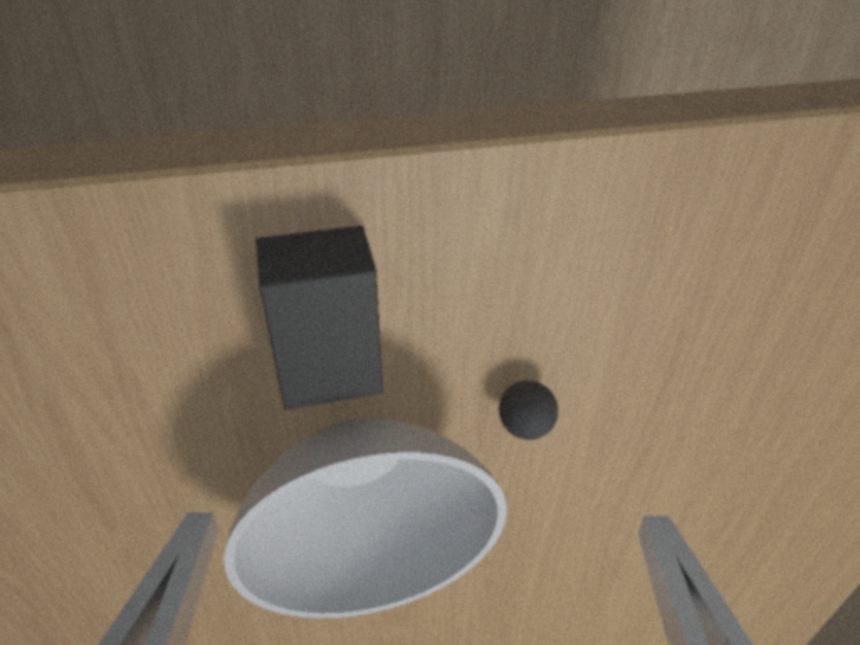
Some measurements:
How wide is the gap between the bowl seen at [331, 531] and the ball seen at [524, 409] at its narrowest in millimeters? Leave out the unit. 23
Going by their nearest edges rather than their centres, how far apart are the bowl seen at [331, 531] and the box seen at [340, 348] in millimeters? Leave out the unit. 15
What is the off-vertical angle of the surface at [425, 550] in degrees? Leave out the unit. 29
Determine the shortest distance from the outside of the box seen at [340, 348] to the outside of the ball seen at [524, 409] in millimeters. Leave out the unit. 69
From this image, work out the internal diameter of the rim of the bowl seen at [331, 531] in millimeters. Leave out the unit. 116
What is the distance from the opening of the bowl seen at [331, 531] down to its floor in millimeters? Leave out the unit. 49
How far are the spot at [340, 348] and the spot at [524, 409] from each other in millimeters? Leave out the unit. 102
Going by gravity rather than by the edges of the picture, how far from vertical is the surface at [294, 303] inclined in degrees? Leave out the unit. 90
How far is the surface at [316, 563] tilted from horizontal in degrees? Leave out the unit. 57
